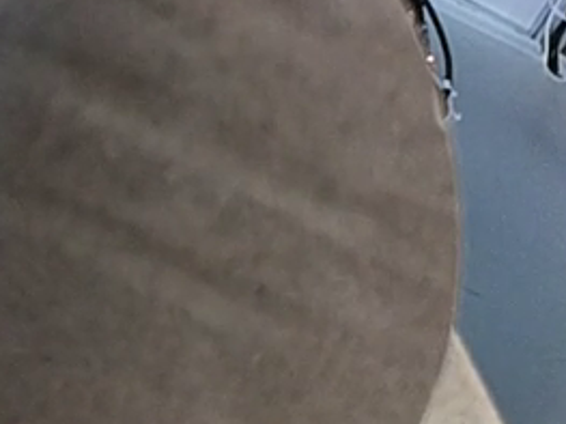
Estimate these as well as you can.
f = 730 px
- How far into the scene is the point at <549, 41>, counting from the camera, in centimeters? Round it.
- 72 cm
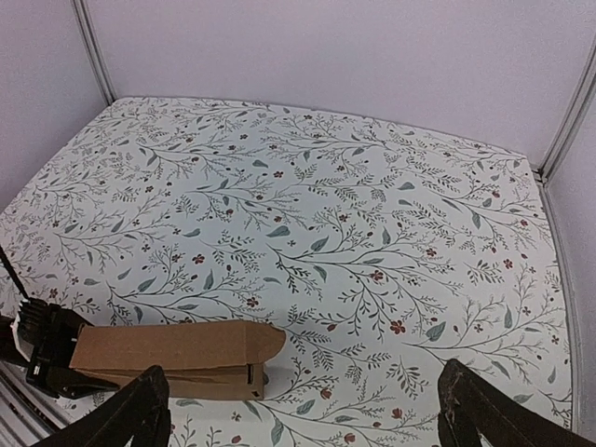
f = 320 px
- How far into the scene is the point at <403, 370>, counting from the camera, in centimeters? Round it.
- 32 cm
